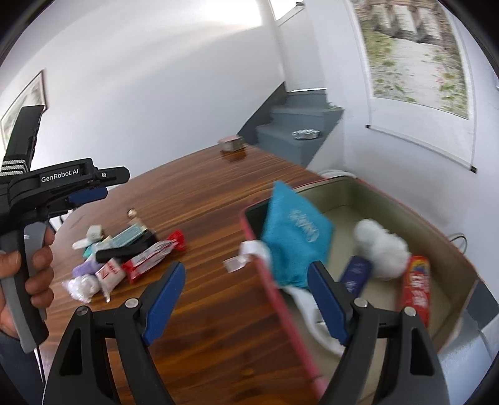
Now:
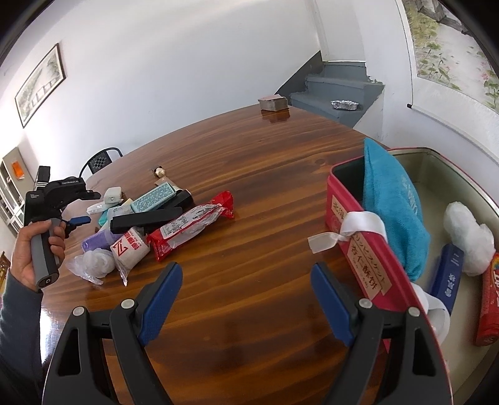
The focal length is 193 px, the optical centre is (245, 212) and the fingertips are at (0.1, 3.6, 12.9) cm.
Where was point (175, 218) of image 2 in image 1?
[142, 251]
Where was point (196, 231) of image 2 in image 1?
[158, 260]
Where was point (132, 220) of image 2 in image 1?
[112, 252]
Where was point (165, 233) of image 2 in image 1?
[136, 262]
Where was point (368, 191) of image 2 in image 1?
[265, 224]
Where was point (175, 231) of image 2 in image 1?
[142, 260]
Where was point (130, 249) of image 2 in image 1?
[111, 274]
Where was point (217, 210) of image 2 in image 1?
[172, 244]
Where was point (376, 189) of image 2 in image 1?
[269, 223]
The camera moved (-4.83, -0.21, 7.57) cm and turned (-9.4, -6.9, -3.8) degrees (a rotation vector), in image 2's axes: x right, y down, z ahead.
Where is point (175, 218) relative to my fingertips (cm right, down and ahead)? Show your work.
Same point in image 1: (142, 251)
Lens distortion: too large to triangulate
Estimated depth ≈ 22.7 cm
Right of the camera ≈ -8.6 cm
Down from the camera ≈ 0.6 cm
From the fingertips = (right, down, depth) − fingertips = (-8.6, 0.6, 22.7) − (0.1, 3.6, 12.9) = (-8.7, -3.0, 9.8) cm
Between the fingers? no
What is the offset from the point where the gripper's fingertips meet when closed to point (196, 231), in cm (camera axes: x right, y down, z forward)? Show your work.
Same point in image 1: (158, 260)
Lens distortion: too large to triangulate
Estimated depth ≈ 21.3 cm
Right of the camera = (x − centre x) × depth ÷ focal length = (196 − 245) × 21.3 ÷ 193 = -5.4 cm
Down from the camera = (y − centre y) × depth ÷ focal length = (231 − 212) × 21.3 ÷ 193 = 2.1 cm
From the fingertips = (right, down, depth) − fingertips = (-5.4, 2.1, 21.3) − (0.1, 3.6, 12.9) = (-5.5, -1.5, 8.4) cm
Between the fingers? no
